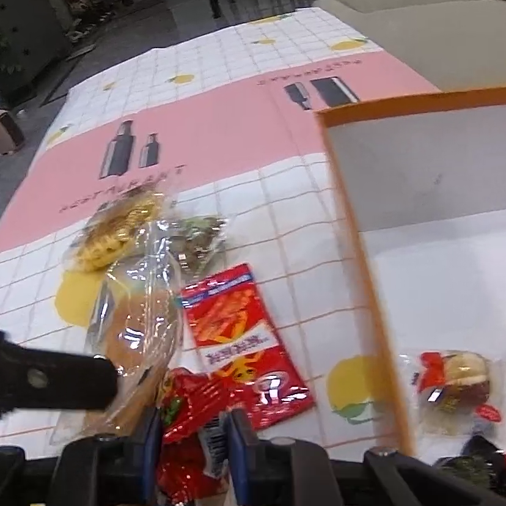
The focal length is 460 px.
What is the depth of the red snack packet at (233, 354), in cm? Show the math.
Actual size ≈ 5.4 cm
Endpoints: (206, 368), (276, 333)
Size in pixels = √((276 - 206)² + (368 - 333)²) = 78 px
Depth = focal length × actual size / size in pixels = 460 × 5.4 / 78 = 31.8 cm
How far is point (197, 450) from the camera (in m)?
0.124
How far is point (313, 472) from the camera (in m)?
0.080
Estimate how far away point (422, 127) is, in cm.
27.6
